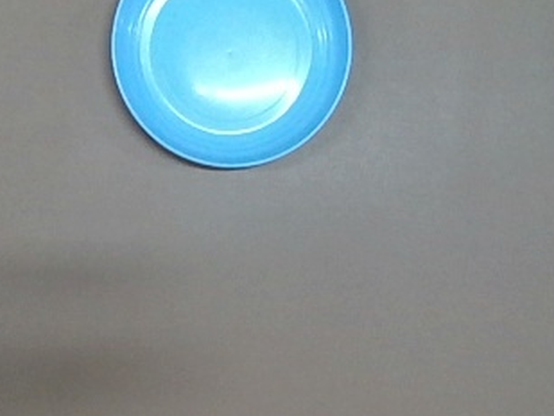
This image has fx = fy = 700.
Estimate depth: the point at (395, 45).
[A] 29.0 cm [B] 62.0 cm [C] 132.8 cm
B

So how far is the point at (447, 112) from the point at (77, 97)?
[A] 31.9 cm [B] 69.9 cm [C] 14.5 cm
A

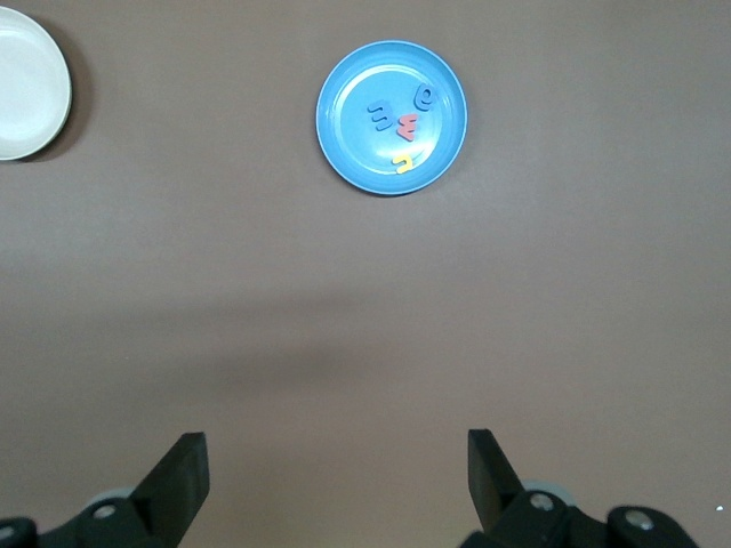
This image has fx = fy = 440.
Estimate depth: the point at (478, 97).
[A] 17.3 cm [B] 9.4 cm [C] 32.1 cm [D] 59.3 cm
D

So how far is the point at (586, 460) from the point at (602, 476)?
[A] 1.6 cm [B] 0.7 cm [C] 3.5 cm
C

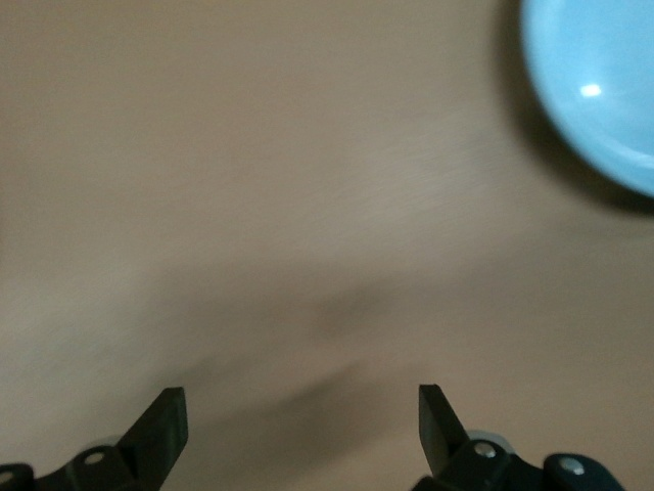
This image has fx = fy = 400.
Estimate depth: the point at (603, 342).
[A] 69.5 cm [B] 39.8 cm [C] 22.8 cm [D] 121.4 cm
C

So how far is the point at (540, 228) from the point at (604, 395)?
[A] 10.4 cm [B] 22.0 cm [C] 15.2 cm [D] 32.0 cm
A

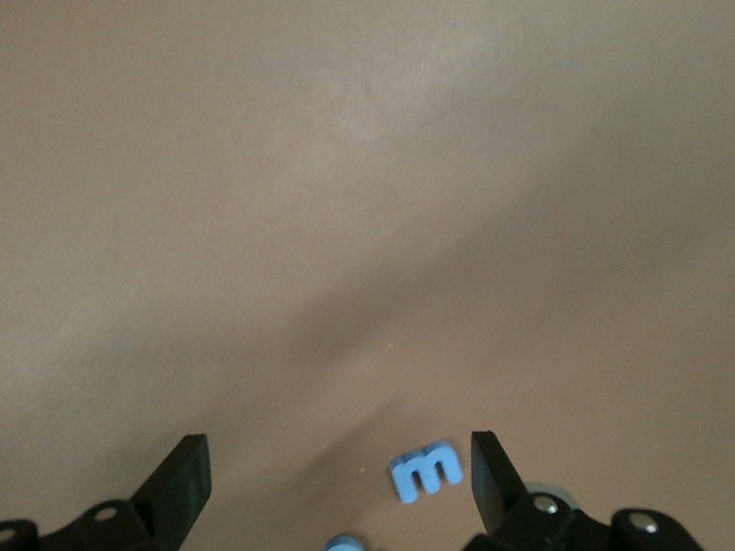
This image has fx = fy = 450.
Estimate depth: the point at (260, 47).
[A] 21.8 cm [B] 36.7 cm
A

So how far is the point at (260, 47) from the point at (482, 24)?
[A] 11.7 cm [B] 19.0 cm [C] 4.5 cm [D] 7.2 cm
A

